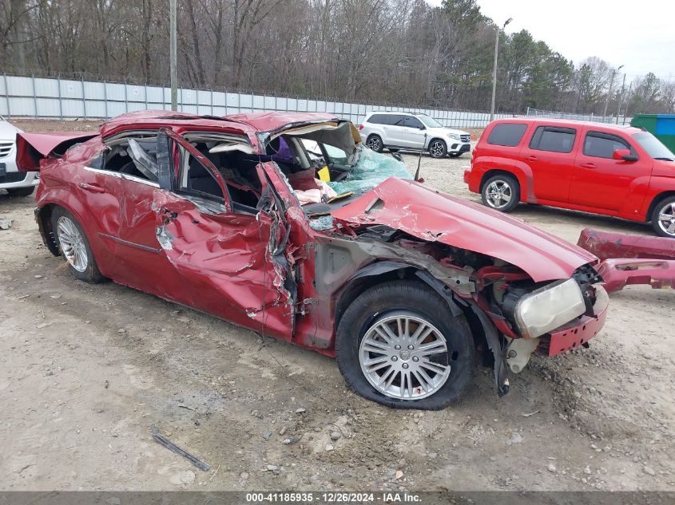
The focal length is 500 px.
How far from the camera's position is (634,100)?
76562 mm

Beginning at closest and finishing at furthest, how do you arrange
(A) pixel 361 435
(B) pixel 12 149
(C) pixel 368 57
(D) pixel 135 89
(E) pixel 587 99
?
1. (A) pixel 361 435
2. (B) pixel 12 149
3. (D) pixel 135 89
4. (C) pixel 368 57
5. (E) pixel 587 99

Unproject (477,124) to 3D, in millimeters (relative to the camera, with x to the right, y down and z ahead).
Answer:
(13717, -12542, 49156)

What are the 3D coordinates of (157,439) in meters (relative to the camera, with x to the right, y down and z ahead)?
(-1.03, 1.07, 2.88)

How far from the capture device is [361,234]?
3.31m

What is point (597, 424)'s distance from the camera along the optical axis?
3107mm

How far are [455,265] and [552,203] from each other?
699cm

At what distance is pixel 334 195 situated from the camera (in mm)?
4254

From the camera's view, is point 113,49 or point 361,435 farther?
point 113,49

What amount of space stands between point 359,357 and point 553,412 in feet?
4.23

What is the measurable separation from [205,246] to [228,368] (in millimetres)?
953

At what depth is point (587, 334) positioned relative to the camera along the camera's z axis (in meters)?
3.10

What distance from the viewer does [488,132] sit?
10062 mm

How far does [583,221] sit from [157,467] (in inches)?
352

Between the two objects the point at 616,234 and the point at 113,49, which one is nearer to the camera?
the point at 616,234

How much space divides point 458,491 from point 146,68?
38.7 metres

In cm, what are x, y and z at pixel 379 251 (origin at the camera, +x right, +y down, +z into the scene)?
(26, 0, 312)

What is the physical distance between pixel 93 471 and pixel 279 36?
43791 millimetres

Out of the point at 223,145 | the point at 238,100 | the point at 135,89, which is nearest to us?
the point at 223,145

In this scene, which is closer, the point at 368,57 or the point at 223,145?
the point at 223,145

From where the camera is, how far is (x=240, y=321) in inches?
150

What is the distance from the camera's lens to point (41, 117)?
2308cm

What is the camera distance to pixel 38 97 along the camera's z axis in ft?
74.7
